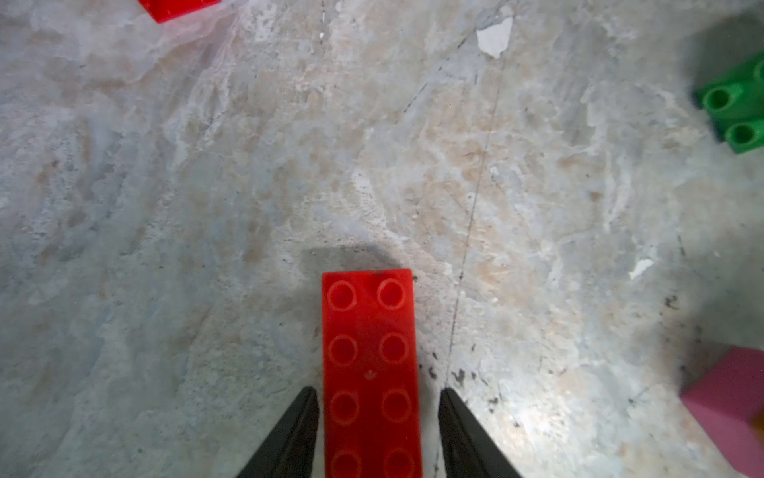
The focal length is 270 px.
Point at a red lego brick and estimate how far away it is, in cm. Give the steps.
Position in the image: (367, 301)
Endpoints: (323, 377), (417, 373)
Size in the image = √((417 − 323)² + (377 − 373)²) = 94 px
True size ≈ 2.9 cm
Depth = focal length × true size / size in the image = 270 × 2.9 / 94 = 8.3 cm
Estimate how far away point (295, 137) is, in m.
0.12
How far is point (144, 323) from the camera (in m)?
0.11
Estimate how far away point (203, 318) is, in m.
0.11
